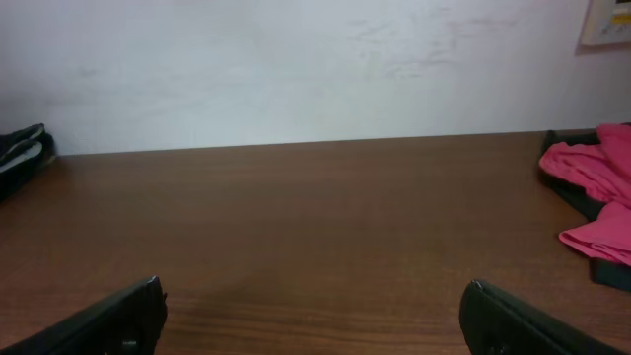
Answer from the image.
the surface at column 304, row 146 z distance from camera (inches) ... 24.6
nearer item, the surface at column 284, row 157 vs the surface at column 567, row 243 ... surface at column 567, row 243
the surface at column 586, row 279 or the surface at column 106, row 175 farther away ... surface at column 106, row 175
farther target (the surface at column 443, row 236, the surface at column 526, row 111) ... surface at column 526, row 111
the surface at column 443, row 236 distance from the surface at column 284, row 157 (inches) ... 12.6
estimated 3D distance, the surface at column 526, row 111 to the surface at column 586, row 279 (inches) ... 14.4
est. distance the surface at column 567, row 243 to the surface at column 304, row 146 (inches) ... 16.8
